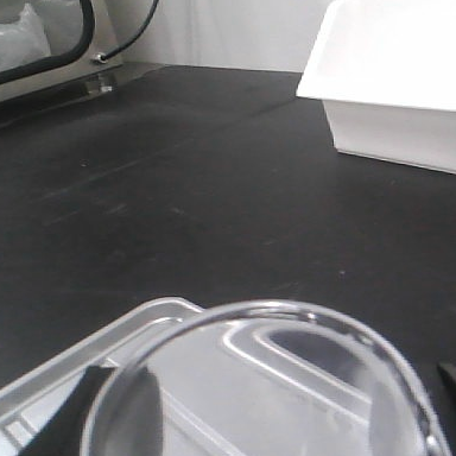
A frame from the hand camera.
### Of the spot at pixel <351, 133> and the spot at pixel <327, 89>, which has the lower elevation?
The spot at pixel <351, 133>.

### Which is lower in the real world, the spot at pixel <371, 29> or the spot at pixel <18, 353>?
The spot at pixel <18, 353>.

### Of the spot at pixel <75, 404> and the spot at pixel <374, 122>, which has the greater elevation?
The spot at pixel <75, 404>.

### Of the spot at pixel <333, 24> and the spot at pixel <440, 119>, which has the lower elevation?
The spot at pixel <440, 119>.

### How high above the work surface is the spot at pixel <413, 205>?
0.0 inches.

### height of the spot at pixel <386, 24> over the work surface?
3.6 inches.

